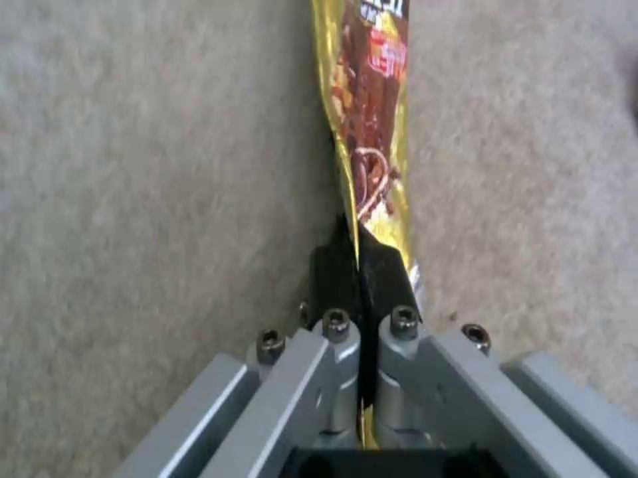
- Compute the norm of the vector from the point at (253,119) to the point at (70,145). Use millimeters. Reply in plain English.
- Between the point at (253,119) and the point at (70,145), the distance is 65 mm.
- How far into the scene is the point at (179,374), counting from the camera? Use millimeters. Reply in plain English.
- In camera coordinates, the point at (179,374) has a depth of 104 mm.
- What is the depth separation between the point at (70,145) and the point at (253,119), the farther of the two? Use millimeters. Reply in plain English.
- The depth of the point at (253,119) exceeds that of the point at (70,145) by 27 mm.
